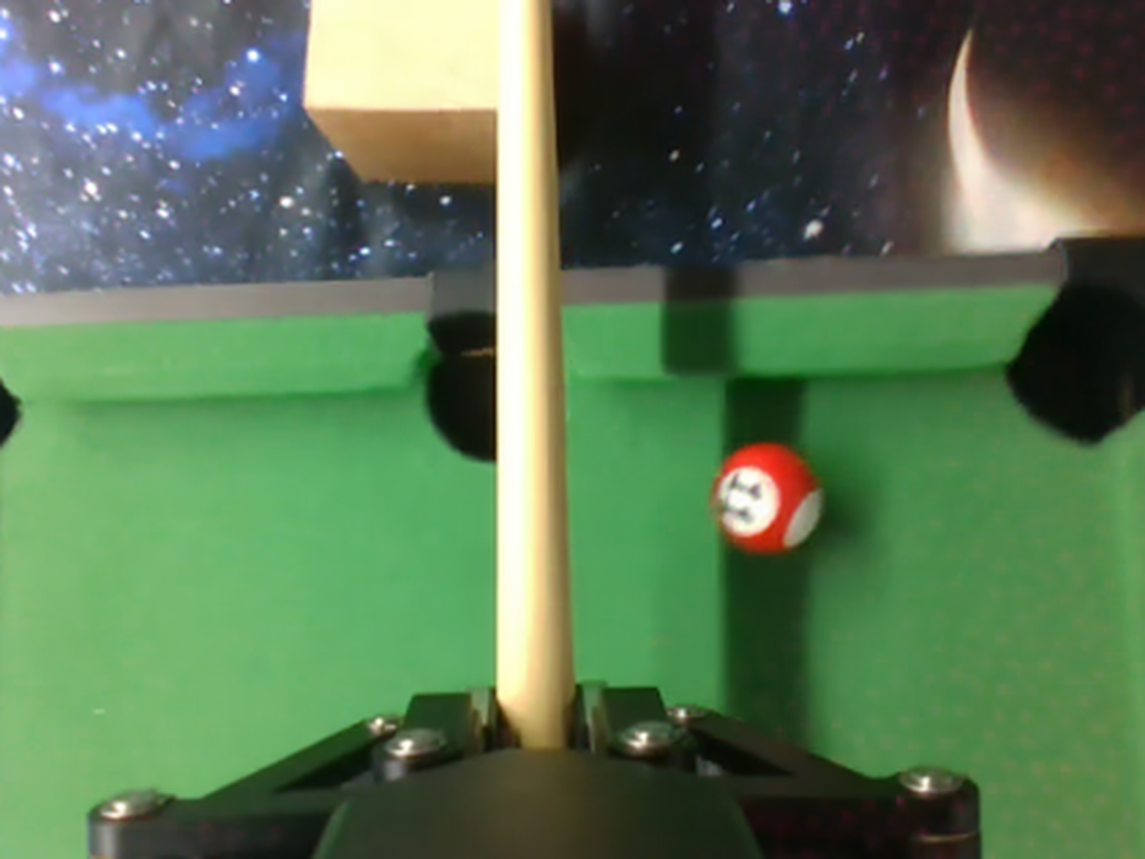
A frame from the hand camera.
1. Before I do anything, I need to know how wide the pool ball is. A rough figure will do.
approximately 24 millimeters
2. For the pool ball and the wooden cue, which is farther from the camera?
the pool ball
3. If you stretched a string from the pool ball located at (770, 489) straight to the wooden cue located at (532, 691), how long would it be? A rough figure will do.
approximately 120 millimeters
